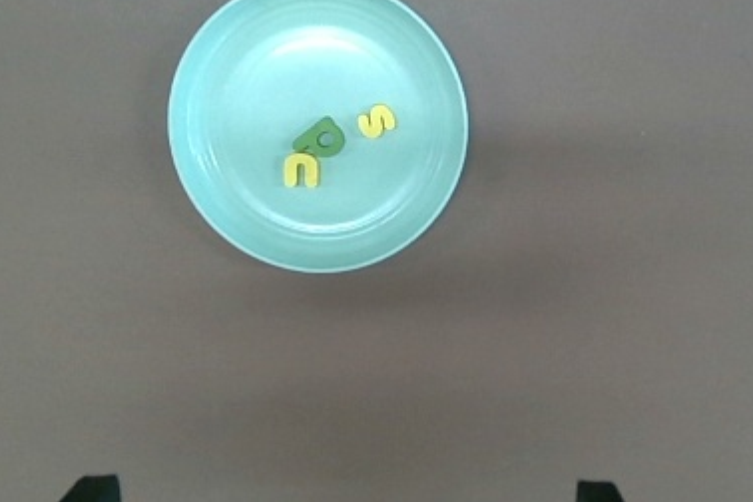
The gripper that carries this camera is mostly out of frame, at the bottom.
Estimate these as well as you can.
* **gripper move toward the green plate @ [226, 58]:** Left: 4.2 inches, up: 5.0 inches and forward: 14.6 inches.
